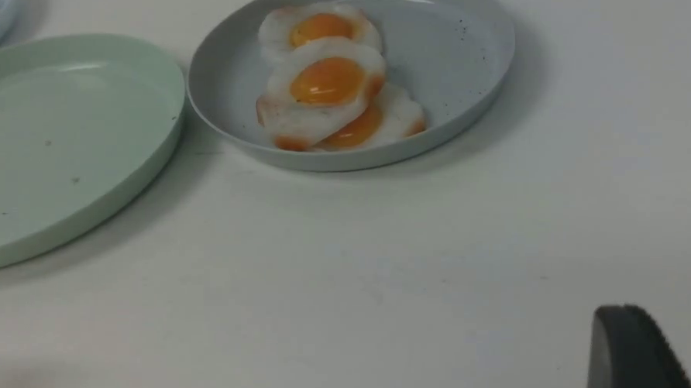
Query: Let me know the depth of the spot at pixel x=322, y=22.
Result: roughly 17.2 inches
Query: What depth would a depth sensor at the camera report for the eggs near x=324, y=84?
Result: roughly 14.6 inches
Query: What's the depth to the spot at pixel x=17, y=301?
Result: roughly 13.0 inches
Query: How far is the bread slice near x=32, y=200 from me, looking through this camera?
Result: not in the image
